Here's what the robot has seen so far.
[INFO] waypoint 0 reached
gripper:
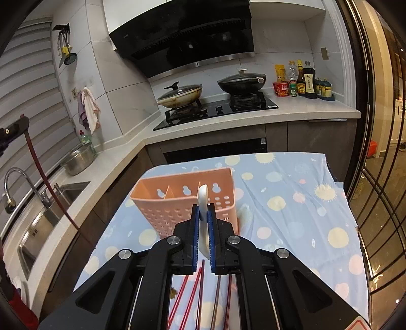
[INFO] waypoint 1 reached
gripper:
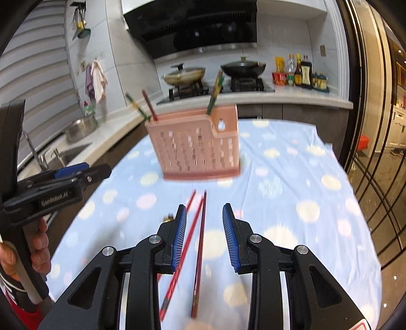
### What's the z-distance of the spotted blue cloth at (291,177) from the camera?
Approx. 30.9 cm.

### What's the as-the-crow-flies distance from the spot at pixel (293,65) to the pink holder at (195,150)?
Approx. 125.3 cm.

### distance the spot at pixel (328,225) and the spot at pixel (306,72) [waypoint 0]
Approx. 98.7 cm.

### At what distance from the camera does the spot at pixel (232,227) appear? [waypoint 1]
Approx. 9.2 cm.

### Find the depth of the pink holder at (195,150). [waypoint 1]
Approx. 31.2 cm.

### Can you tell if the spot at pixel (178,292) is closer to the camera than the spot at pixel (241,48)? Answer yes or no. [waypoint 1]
Yes.

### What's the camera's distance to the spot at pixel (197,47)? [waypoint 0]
Approx. 87.0 cm.

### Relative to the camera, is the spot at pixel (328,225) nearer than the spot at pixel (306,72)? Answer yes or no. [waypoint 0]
Yes.

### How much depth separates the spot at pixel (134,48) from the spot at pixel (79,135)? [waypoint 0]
Approx. 15.7 cm.

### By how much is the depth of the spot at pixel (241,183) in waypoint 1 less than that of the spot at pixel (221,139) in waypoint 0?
47.4 cm.

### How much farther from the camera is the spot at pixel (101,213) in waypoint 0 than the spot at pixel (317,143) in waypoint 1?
13.6 cm.

